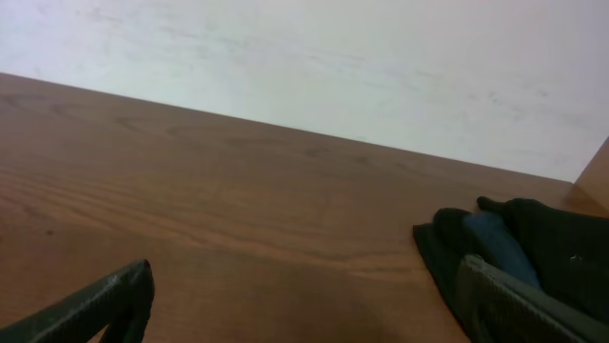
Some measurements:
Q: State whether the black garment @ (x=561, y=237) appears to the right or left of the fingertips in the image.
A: right
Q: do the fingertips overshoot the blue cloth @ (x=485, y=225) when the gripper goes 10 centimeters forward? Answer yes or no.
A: no
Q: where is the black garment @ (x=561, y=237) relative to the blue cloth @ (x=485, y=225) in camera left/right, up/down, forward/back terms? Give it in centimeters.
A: right: 8.1 centimeters, down: 1.2 centimeters and back: 2.1 centimeters
